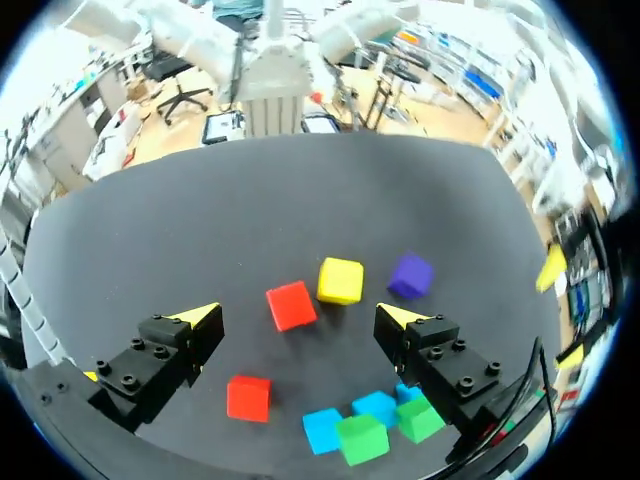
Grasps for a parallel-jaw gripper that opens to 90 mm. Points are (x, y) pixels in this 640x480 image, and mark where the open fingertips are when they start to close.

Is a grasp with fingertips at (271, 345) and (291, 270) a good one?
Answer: Yes

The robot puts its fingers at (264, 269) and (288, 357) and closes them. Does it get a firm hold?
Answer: Yes

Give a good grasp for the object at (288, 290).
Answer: [[272, 284], [313, 328]]

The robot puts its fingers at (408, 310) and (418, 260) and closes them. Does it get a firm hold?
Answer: Yes

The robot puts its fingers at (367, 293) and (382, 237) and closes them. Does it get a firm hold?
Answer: No

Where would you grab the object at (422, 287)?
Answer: [[396, 241], [417, 320]]

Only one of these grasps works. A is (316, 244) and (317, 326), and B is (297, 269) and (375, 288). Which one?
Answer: B

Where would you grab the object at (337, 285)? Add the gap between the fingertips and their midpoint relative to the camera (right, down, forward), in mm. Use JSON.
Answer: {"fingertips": [[301, 258], [370, 312]], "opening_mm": 79, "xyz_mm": [26, 46, 180]}

